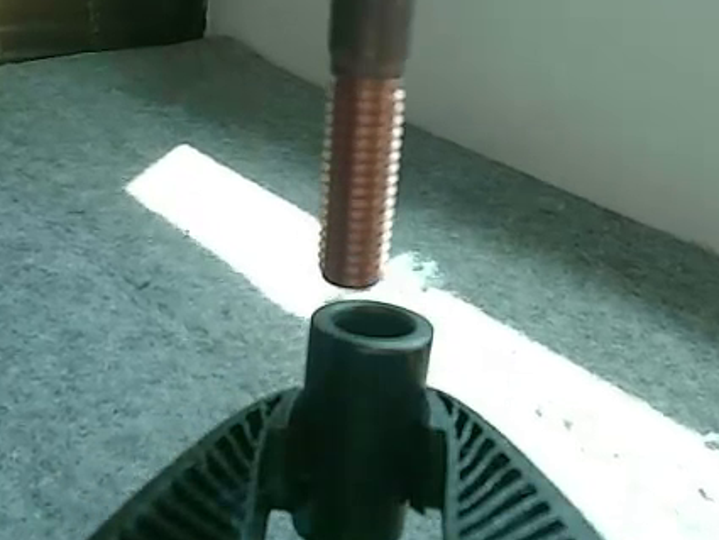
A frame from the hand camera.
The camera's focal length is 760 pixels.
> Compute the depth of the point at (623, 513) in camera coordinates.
around 286mm
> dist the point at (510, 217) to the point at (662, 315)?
around 124mm
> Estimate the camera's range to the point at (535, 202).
around 516mm
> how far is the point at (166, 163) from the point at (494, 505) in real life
around 458mm
